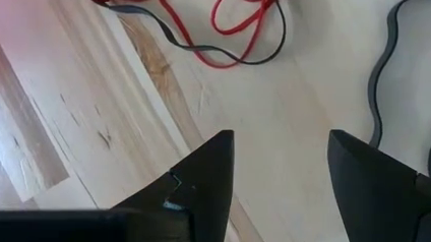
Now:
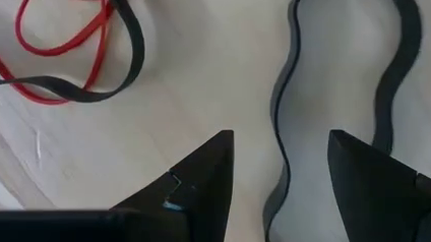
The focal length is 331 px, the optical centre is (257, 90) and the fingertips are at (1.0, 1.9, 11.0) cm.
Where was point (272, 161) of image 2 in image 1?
[367, 123]
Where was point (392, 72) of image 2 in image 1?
out of view
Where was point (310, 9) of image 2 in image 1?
[404, 17]
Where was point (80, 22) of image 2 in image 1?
[245, 15]
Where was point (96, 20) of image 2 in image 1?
[255, 14]
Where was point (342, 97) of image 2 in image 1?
[424, 82]
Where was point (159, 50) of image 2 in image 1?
[294, 38]
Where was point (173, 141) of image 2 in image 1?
[295, 105]
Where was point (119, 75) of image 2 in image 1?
[264, 53]
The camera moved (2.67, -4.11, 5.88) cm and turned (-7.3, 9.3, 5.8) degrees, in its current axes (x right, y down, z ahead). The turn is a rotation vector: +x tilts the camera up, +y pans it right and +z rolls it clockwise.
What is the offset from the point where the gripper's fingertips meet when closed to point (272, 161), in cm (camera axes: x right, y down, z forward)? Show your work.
In image 1: (367, 123)
Lens distortion: small
Corrected for the turn = (367, 123) rotated by (7.3, -9.3, -5.8) degrees = (310, 72)
Parallax in y = 72 - 161 = -89 px
Pixels from centre = 72 - 90 = -18 px
Depth = (focal length × move down - pixels from centre × move ahead) / parallax = (331 × (-4.11) - (-18) × 5.88) / (-89) = (-1360.41 - (-105.84)) / (-89) = -1254.57 / (-89) = 14.1 cm
Right of the camera = (x - centre x) × depth / focal length = (272 - 257) × 14.1 / 331 = 0.6 cm
Down from the camera = (y - centre y) × depth / focal length = (161 - 90) × 14.1 / 331 = 3.0 cm
From the fingertips = (right, down, depth) - fingertips = (0.6, 3.0, 14.1) - (1.0, 1.9, 11.0) = (-0.4, 1.1, 3.1) cm
Would the fingertips close on that exact spot? no
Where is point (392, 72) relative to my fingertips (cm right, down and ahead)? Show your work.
In image 1: out of view, so can't triangulate
Estimated depth ≈ 14.3 cm
Right of the camera = (x - centre x) × depth / focal length = (392 - 257) × 14.3 / 331 = 5.8 cm
Down from the camera = (y - centre y) × depth / focal length = (72 - 90) × 14.3 / 331 = -0.8 cm
From the fingertips = (right, down, depth) - fingertips = (5.8, -0.8, 14.3) - (1.0, 1.9, 11.0) = (4.8, -2.7, 3.3) cm
Would the fingertips close on that exact spot? no
